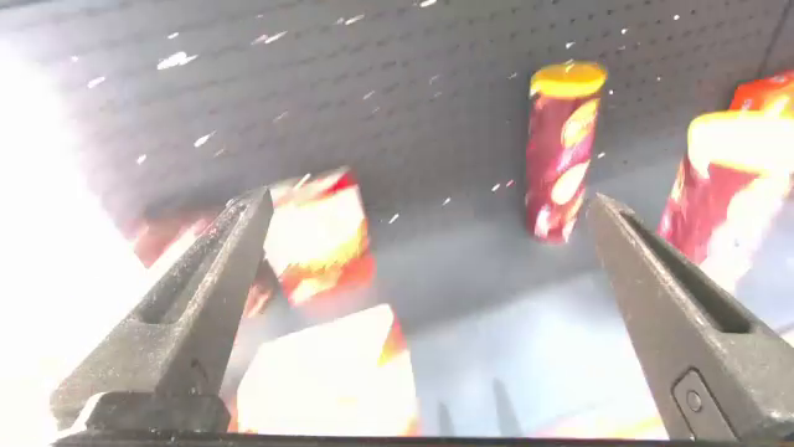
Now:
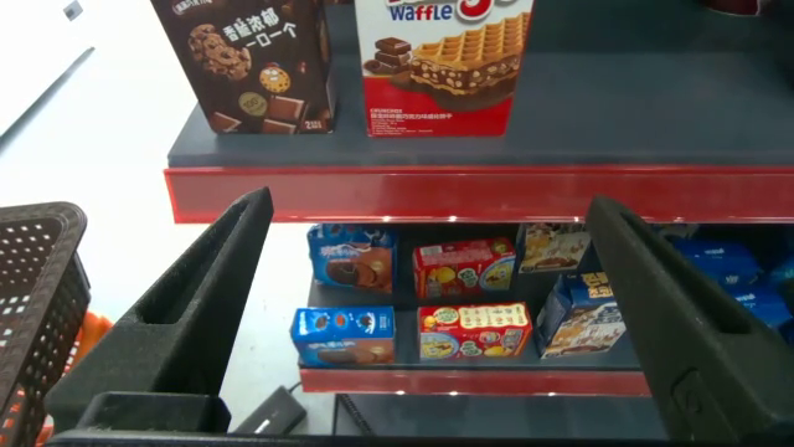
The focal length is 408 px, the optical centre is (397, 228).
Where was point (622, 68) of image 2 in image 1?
[486, 338]
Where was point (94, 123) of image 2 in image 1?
out of view
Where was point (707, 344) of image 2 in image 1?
on the gripper
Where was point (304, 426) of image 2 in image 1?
out of view
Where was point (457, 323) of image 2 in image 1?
out of view
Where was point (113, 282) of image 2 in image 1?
out of view
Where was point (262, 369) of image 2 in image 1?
out of view
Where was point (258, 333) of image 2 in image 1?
out of view
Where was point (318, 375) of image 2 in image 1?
out of view
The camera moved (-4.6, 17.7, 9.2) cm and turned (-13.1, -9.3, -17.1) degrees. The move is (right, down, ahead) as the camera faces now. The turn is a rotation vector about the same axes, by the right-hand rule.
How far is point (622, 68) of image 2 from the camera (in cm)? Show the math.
Same point in image 1: (486, 338)
Lens distortion: small
Corrected for the turn = (486, 338) rotated by (13.1, 9.3, 17.1) degrees = (529, 277)
Shift in y = 277 - 68 = 209 px
Pixels from centre = 277 - 228 = 49 px
Depth = (focal length * move down - pixels from centre * move ahead) / shift = (408 * 17.7 - 49 * 9.2) / 209 = (7221.6 - 450.8) / 209 = 6770.8 / 209 = 32.4 cm
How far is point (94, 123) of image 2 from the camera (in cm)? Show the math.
Same point in image 1: out of view, so can't triangulate
Estimated depth ≈ 148.6 cm
